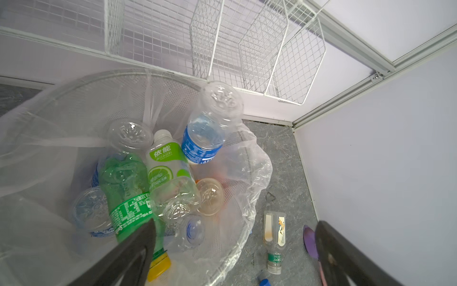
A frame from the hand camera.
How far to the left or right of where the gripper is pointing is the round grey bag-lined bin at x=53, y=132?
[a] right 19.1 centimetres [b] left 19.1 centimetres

b

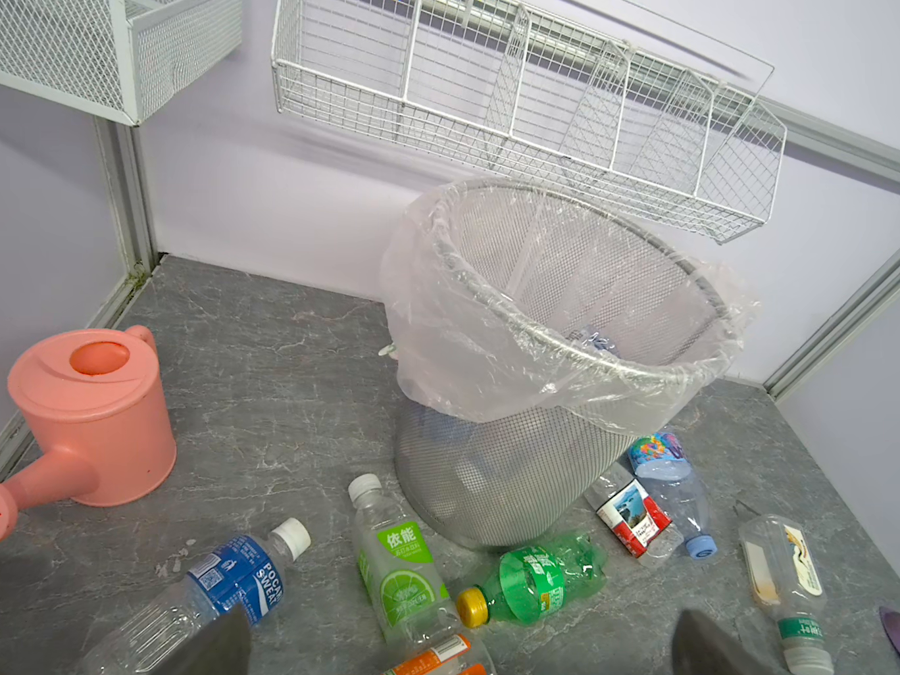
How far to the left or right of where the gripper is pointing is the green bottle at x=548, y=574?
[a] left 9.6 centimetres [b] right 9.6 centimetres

b

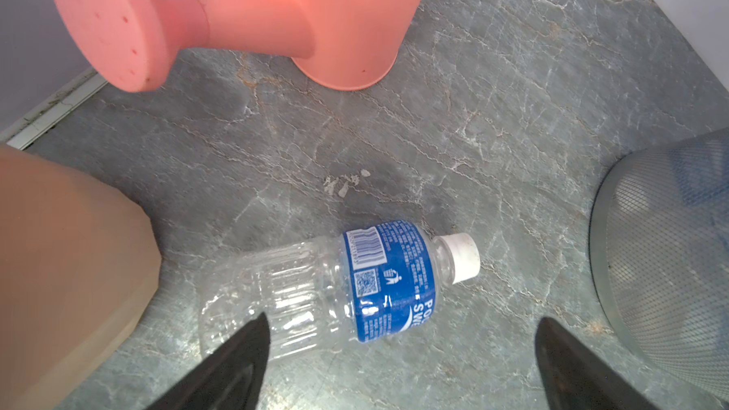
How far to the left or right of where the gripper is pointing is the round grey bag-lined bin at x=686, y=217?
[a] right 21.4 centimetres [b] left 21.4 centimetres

a

